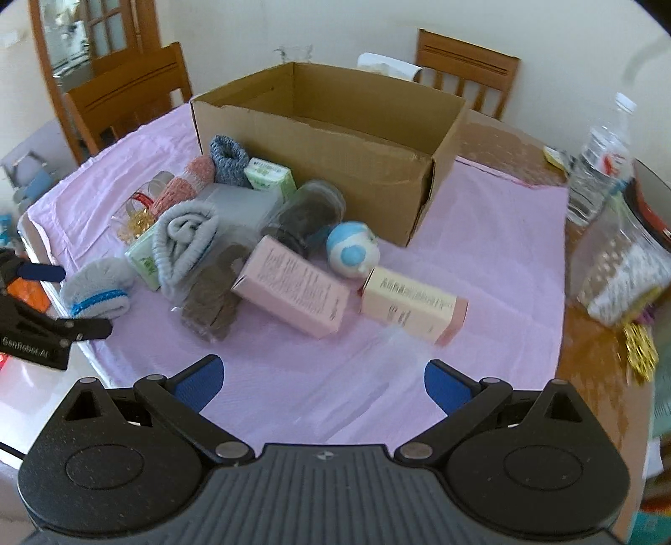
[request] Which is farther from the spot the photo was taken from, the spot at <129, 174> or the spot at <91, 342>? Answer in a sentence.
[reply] In this photo, of the spot at <129, 174> and the spot at <91, 342>, the more distant one is the spot at <129, 174>.
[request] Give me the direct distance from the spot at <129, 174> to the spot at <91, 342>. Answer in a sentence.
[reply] The distance from the spot at <129, 174> to the spot at <91, 342> is 0.288 m.
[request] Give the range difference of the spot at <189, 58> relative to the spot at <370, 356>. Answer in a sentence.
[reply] The spot at <189, 58> sits deeper in the scene than the spot at <370, 356>, by 1.244 m.
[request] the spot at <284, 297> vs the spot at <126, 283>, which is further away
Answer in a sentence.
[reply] From the camera's viewpoint, the farther of the spot at <284, 297> and the spot at <126, 283> is the spot at <126, 283>.
